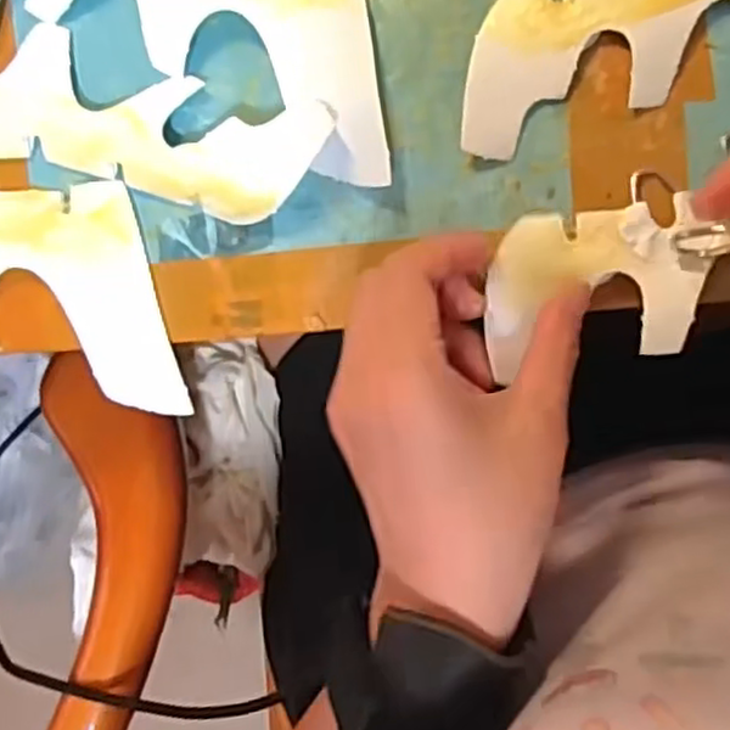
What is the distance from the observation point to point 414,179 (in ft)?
1.028

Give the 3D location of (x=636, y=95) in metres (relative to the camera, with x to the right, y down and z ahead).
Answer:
(0.101, -0.100, 0.291)

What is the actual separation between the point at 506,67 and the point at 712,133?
0.080 m

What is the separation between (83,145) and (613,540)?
0.273 m

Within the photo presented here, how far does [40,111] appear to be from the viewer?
330 millimetres

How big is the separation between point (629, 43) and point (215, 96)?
0.526 feet

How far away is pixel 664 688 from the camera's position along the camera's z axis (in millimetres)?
248

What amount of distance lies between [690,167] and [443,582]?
0.561ft

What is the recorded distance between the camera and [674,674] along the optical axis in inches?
10.08

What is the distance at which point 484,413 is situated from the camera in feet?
0.879

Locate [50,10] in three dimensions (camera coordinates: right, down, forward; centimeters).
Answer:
(-12.6, -14.4, 32.6)

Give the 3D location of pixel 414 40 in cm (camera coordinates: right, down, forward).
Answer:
(1.9, -12.4, 30.1)

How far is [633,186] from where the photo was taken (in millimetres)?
297

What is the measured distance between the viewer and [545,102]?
0.297 meters

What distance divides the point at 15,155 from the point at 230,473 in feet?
0.895

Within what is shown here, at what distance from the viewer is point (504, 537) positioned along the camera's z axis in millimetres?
270

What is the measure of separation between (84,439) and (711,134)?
1.086 feet

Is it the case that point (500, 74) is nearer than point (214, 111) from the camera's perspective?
Yes

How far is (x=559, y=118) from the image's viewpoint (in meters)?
0.298
